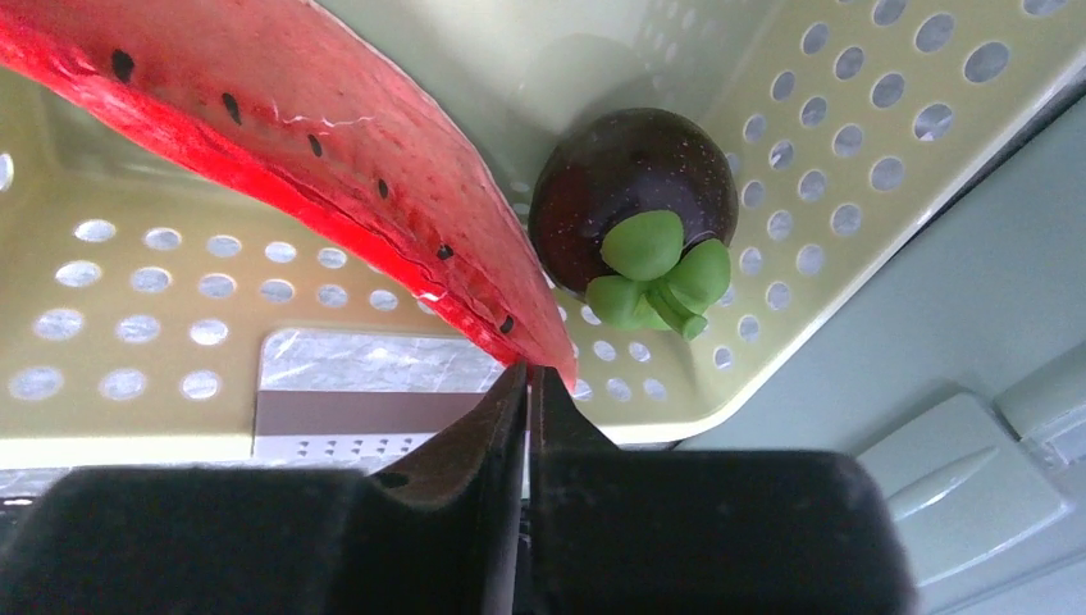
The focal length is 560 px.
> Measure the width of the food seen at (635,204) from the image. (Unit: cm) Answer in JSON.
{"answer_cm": 6.0}
